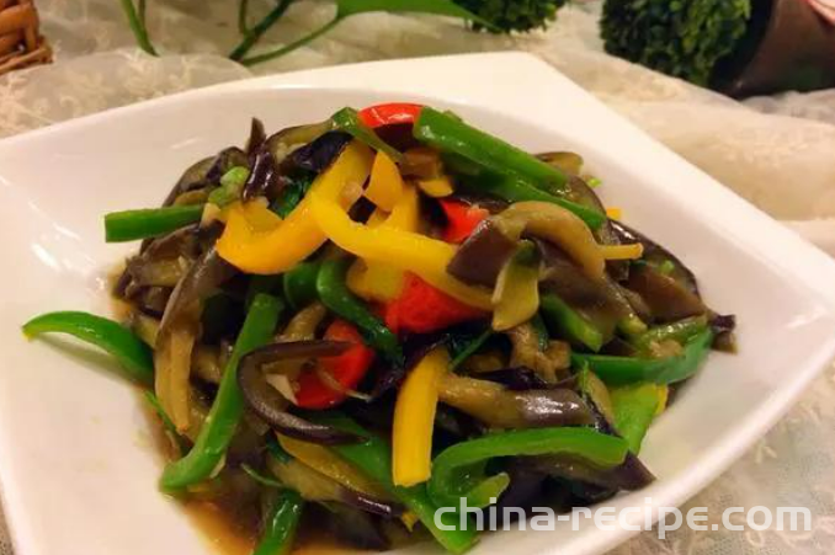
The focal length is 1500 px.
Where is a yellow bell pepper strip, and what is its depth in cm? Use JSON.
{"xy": [394, 250], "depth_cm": 40.6}
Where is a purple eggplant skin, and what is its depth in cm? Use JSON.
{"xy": [274, 398], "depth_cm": 40.8}
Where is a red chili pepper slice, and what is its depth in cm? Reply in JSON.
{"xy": [426, 309], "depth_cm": 41.4}
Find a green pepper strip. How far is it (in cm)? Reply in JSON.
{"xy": [514, 442], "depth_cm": 39.2}
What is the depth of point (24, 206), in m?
0.498
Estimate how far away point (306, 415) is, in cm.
41.3
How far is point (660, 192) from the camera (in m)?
0.523
